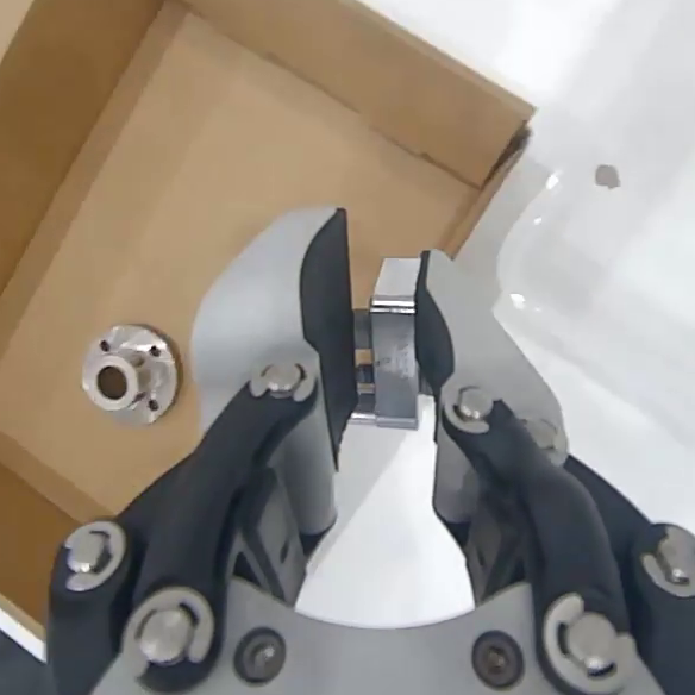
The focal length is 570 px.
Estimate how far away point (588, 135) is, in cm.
28.0
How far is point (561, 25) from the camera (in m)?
0.281
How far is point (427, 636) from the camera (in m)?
0.063
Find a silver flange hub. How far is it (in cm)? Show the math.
Position in the image: (130, 374)
Edges: (88, 350), (178, 392)
Size in the image = √((178 - 88)² + (392 - 350)²) = 99 px
True size ≈ 5.5 cm
Distance from the camera = focal length × true size / size in the image = 570 × 5.5 / 99 = 31.7 cm
